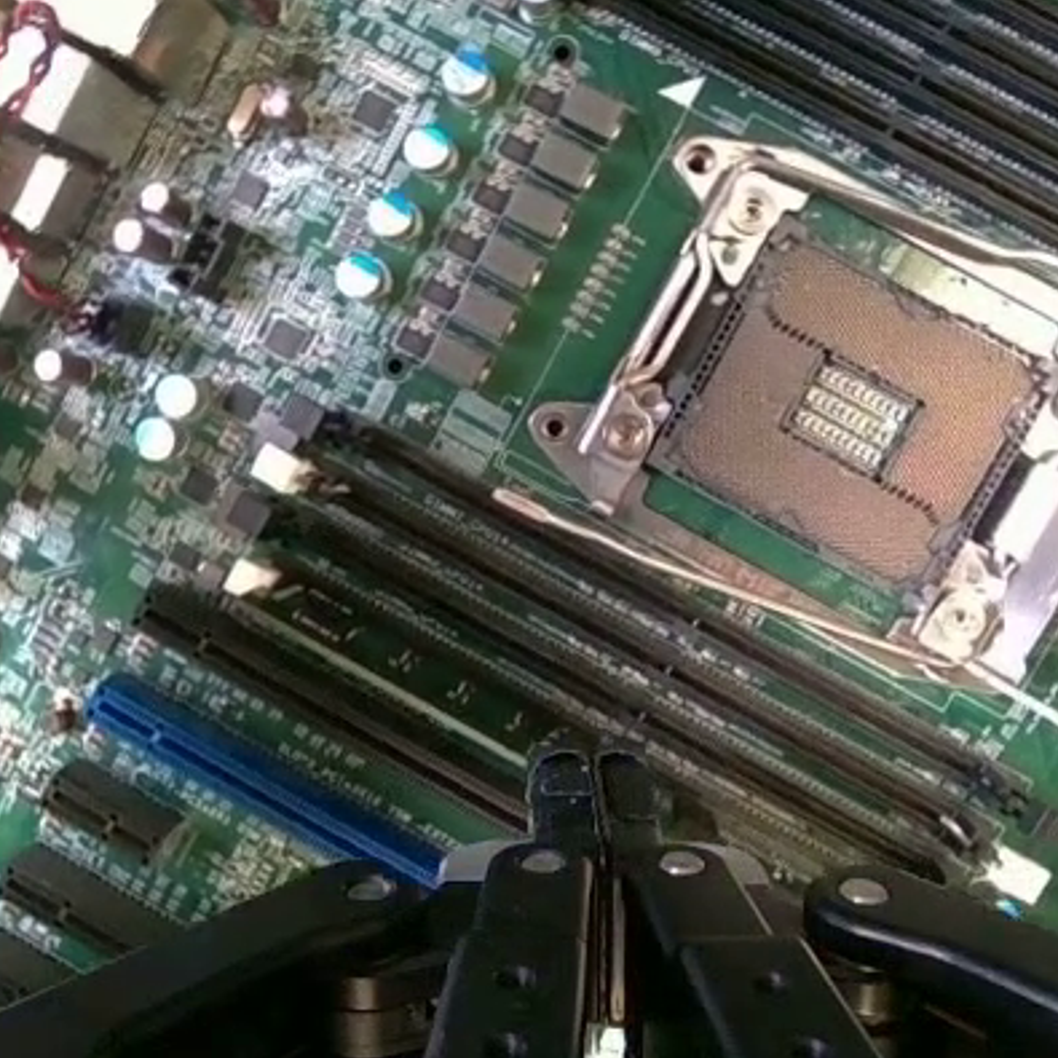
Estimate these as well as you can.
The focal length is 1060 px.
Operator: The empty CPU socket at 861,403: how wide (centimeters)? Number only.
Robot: 5.8
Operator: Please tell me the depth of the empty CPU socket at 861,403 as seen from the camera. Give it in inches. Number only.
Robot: 7.6
